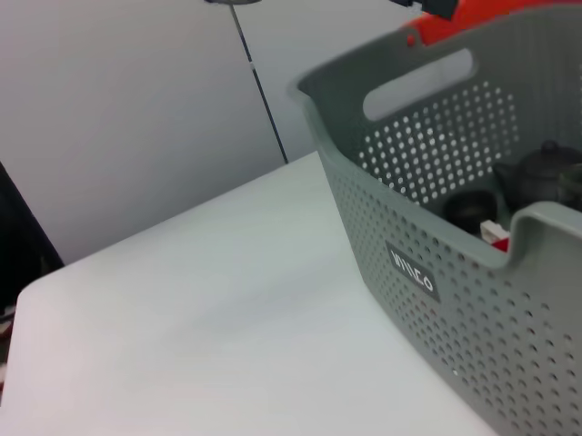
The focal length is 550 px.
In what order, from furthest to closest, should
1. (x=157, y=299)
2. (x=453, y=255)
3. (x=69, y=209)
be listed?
(x=69, y=209), (x=157, y=299), (x=453, y=255)

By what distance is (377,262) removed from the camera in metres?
0.396

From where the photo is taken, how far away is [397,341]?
43.5 cm

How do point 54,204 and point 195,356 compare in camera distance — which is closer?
point 195,356

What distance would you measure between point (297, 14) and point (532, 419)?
70.6cm

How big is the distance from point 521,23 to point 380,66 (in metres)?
0.132

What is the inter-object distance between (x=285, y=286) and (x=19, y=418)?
0.891 ft

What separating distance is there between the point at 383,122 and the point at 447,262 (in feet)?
0.747

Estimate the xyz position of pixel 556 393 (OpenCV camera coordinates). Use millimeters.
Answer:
(117, 78, 251)

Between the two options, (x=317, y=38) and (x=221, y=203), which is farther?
(x=317, y=38)

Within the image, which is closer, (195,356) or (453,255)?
(453,255)

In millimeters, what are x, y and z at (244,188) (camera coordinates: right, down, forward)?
(-74, -47, 779)

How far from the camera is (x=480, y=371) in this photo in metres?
0.309

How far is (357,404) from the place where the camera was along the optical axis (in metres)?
0.397

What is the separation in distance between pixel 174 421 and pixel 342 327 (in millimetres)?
155

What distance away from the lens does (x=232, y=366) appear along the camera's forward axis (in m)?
0.474

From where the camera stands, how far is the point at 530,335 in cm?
24.7

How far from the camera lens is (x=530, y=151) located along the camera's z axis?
54.1 cm

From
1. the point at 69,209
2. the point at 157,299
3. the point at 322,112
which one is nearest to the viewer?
the point at 322,112

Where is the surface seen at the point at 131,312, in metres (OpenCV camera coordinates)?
(-0.179, 0.098, 0.601)

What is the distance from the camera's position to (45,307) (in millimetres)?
670

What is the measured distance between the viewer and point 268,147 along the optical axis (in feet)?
3.012

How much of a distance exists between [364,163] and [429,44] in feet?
0.375
